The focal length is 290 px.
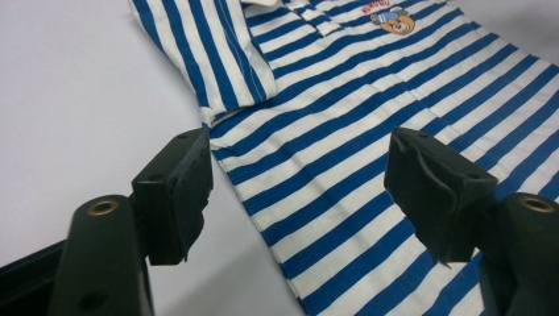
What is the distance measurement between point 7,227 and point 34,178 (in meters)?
0.026

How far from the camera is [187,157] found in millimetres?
86

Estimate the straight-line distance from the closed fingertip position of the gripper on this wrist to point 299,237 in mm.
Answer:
57

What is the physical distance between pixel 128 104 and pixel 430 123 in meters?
0.203

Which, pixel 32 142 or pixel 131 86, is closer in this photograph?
pixel 32 142

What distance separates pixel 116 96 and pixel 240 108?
0.081 metres

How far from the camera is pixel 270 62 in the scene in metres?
0.214

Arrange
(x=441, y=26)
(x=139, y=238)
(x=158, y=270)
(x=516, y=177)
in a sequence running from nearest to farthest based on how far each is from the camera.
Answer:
(x=139, y=238) < (x=158, y=270) < (x=516, y=177) < (x=441, y=26)

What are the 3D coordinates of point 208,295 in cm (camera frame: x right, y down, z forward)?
(-3.3, 6.5, 13.5)

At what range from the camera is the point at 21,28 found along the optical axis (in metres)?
0.203

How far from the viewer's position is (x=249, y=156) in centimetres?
17.4

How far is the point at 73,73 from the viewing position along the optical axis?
0.190 metres

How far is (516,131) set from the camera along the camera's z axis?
207mm

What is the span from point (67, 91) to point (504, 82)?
0.324 meters

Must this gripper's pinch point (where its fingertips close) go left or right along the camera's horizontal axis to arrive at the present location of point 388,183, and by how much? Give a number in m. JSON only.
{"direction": "right", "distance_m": 0.030}

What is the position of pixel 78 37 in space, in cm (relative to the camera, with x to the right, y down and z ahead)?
(-14.6, -8.8, 20.6)

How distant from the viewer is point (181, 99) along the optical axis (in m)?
0.190

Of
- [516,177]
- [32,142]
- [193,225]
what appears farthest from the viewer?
[516,177]

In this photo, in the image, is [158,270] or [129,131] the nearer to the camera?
[158,270]

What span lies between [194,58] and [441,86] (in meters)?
0.187

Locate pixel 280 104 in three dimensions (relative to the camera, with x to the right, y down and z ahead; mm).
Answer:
(0, -36, 194)

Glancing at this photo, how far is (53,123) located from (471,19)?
354 millimetres

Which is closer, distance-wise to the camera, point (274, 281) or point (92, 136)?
point (274, 281)

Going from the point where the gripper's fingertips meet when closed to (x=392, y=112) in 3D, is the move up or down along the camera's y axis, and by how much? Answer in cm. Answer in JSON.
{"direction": "up", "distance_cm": 3.4}

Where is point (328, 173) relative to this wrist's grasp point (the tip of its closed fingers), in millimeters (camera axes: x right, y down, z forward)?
(20, 7, 60)

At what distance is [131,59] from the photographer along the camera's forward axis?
0.661 feet

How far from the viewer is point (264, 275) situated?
14.3cm
